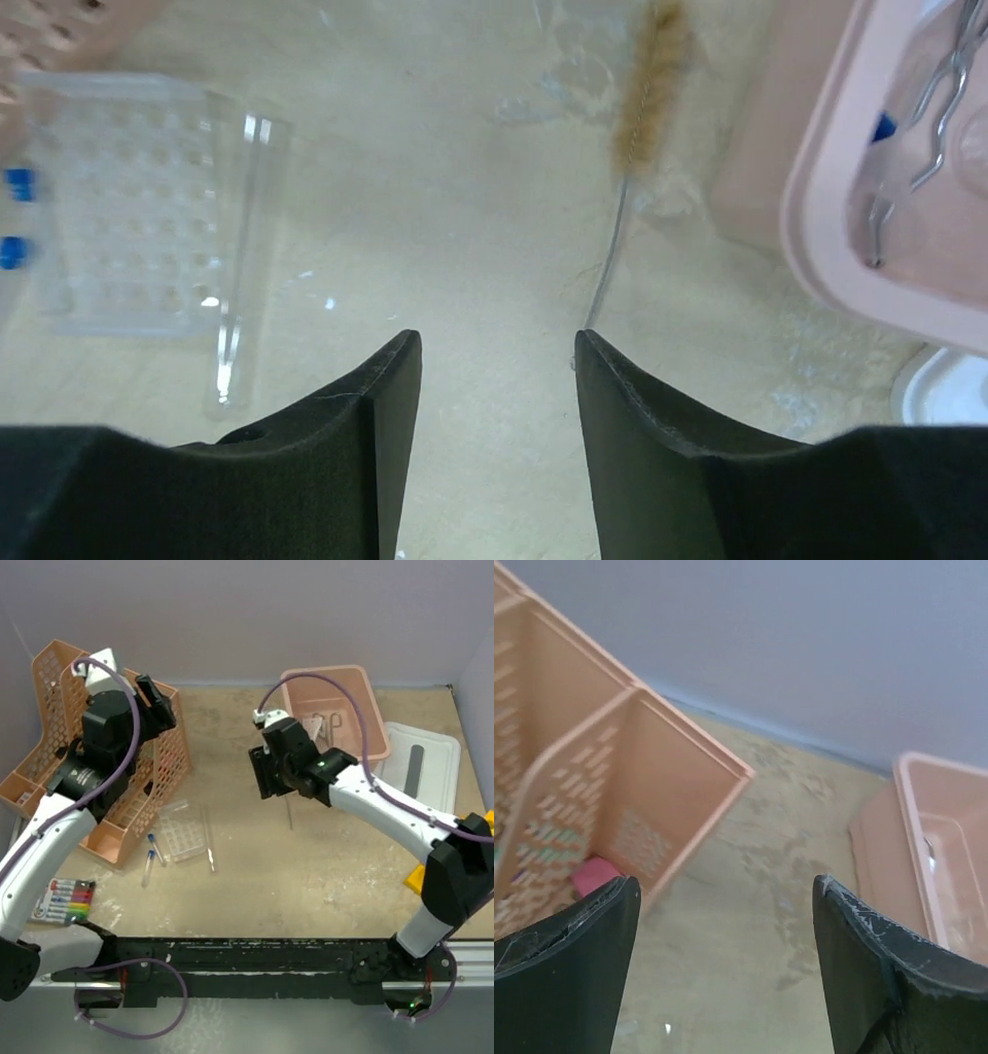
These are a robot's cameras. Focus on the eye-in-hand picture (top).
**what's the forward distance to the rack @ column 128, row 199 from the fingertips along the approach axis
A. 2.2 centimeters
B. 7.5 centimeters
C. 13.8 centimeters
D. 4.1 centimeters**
C.

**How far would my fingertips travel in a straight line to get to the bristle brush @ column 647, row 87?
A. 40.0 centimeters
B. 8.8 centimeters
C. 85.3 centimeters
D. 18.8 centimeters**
D.

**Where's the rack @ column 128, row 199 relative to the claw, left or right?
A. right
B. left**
B.

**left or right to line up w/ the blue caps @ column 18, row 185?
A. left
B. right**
A.

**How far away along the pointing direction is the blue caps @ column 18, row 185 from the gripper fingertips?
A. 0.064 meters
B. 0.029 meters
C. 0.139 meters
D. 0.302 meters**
C.

